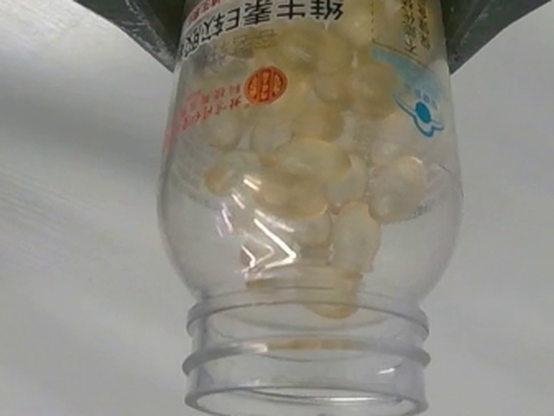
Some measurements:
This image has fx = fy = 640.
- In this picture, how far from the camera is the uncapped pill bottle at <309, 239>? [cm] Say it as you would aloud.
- Nine centimetres.
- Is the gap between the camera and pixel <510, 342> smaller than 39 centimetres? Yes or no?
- No.
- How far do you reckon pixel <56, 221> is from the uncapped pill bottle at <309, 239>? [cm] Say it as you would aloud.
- Forty-two centimetres.
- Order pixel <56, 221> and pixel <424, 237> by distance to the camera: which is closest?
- Pixel <424, 237>.
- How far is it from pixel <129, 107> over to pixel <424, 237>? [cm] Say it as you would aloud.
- Thirty-seven centimetres.
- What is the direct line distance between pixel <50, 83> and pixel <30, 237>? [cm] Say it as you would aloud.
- Twelve centimetres.
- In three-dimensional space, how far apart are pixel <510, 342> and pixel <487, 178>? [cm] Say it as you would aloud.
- Fifteen centimetres.
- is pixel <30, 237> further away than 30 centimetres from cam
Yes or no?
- Yes.
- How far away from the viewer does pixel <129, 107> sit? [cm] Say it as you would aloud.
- Forty-three centimetres.
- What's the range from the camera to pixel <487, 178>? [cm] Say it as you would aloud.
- Forty-six centimetres.
